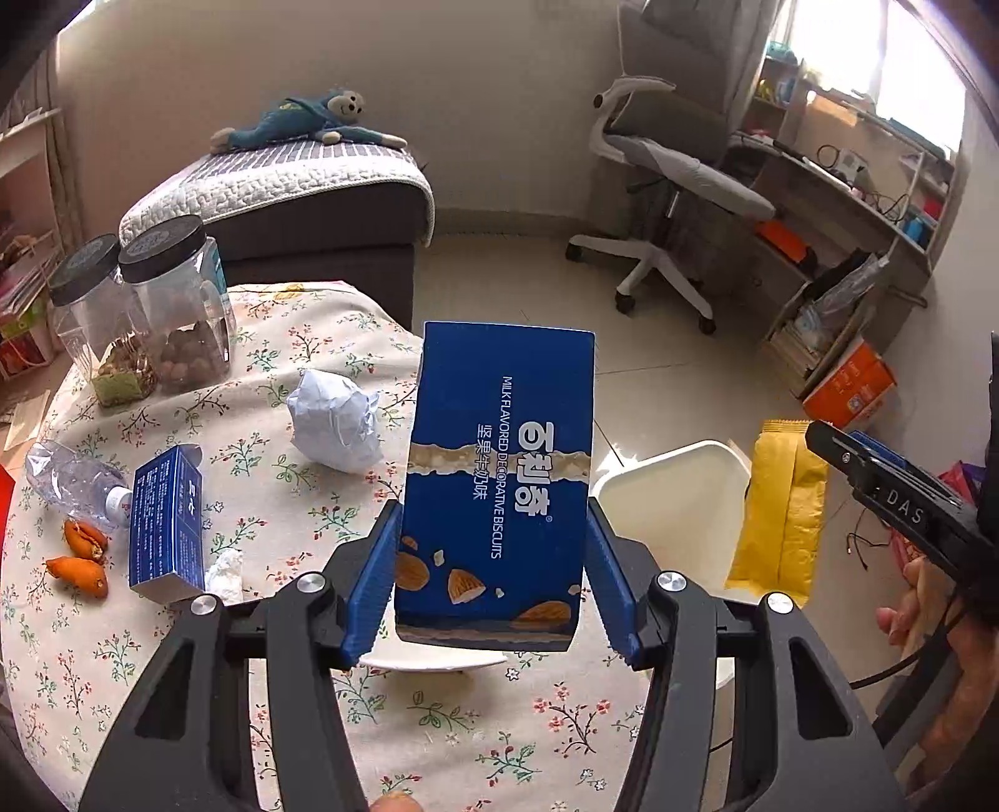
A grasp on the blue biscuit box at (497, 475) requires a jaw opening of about 5.2 cm.
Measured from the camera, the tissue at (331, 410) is 25.3 cm away.
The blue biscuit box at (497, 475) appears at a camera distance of 10.8 cm.
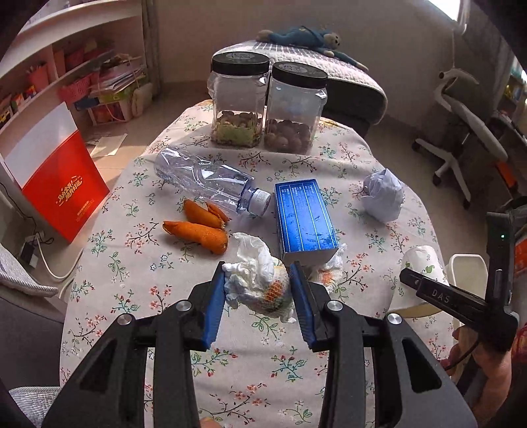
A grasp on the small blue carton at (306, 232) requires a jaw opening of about 5.8 cm.
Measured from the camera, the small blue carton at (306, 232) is 21.0 cm away.
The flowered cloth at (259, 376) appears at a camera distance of 16.6 cm.
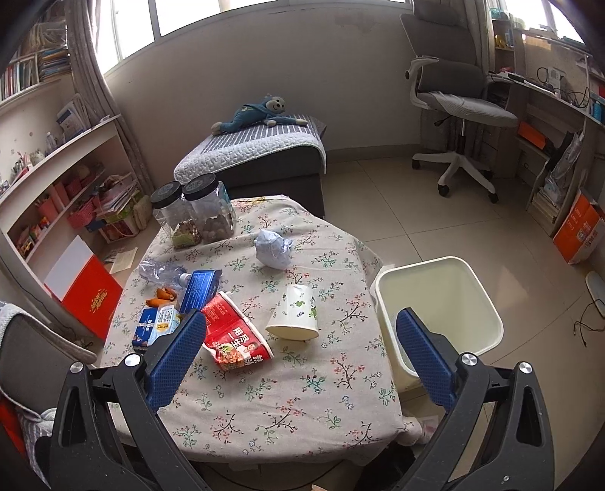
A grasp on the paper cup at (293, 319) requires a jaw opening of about 6.9 cm.
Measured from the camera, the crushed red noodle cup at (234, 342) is 33.6 cm away.
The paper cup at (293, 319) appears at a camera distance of 33.8 cm.
